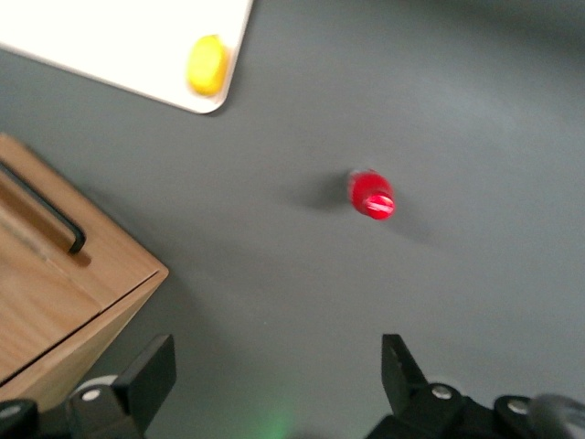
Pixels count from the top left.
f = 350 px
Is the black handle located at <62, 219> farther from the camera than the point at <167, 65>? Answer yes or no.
No
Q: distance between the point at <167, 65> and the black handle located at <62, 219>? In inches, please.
Straight line: 10.3 inches.
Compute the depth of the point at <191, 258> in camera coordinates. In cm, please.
About 59.0 centimetres.
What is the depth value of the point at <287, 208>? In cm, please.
Estimated at 55.9 centimetres.
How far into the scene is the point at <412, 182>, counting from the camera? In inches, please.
It's 21.1 inches away.
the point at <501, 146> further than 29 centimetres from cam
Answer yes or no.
Yes
